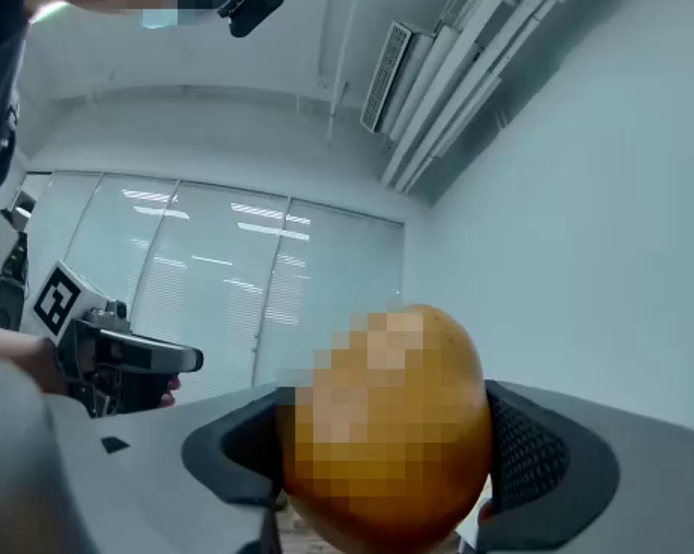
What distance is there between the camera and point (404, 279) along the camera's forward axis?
209.7 cm

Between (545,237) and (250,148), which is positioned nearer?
(545,237)

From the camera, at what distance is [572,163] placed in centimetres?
69.8

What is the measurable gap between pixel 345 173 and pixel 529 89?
1.866 metres

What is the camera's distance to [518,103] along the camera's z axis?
1.088 m

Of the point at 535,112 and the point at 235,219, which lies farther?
the point at 235,219

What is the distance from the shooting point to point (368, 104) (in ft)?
5.500

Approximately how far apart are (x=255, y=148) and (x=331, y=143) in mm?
851

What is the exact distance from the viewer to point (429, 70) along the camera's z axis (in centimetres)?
117.1

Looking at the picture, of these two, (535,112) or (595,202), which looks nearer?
(595,202)

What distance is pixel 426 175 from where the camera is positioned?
2.506 m

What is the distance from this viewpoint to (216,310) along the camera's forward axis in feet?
5.941

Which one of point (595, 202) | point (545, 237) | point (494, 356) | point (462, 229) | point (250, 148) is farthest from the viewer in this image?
point (250, 148)

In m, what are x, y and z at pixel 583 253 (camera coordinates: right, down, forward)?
(0.992, -0.098, 0.643)

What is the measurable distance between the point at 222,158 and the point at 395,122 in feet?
5.894

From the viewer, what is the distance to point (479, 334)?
1.264m

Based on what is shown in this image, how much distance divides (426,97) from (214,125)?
2380mm

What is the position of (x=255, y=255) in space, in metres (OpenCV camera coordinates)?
(-0.801, -0.185, 1.972)

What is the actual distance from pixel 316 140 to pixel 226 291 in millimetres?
1859

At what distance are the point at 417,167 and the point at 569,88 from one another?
1.460 metres

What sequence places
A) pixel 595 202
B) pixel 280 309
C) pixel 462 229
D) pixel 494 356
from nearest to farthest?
pixel 595 202, pixel 494 356, pixel 462 229, pixel 280 309

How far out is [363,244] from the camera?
2.153 metres

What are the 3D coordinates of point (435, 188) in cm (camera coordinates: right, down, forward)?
(98.8, -102.1, 235.3)
